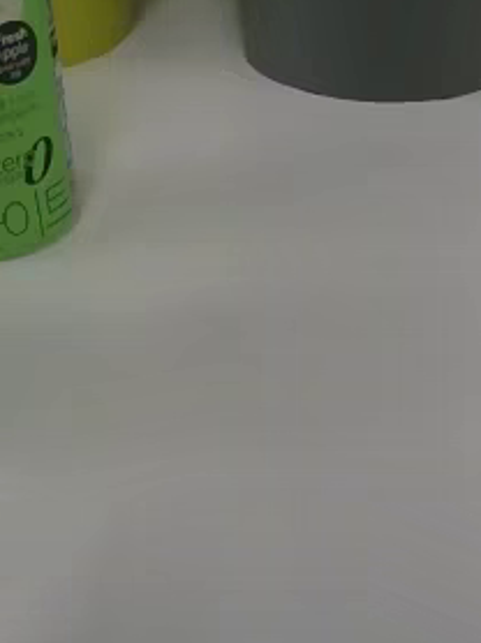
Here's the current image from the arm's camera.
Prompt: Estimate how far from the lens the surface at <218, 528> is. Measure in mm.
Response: 242 millimetres

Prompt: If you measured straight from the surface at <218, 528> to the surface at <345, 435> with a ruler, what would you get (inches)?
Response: 2 inches

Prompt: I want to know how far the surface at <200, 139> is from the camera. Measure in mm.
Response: 424 millimetres

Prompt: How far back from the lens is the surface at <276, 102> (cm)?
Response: 46 centimetres

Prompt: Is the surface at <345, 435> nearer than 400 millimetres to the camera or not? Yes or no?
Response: Yes

